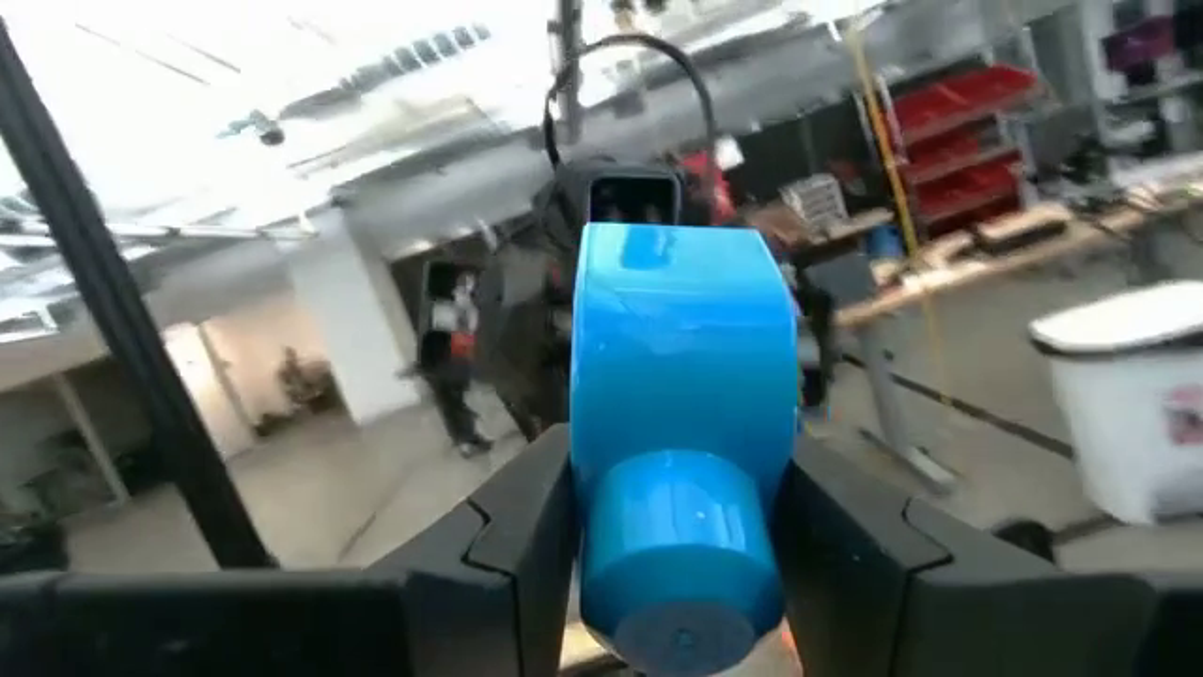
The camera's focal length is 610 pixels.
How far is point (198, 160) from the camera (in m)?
4.026
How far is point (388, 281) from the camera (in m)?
4.921
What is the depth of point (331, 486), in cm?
479.9
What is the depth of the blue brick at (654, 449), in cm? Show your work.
Real span ~ 3.1 cm
Edges: (570, 449), (794, 449)
Span in pixels = 794 - 570 = 224 px
Depth = focal length * real span / span in pixels = 610 * 3.1 / 224 = 8.4 cm
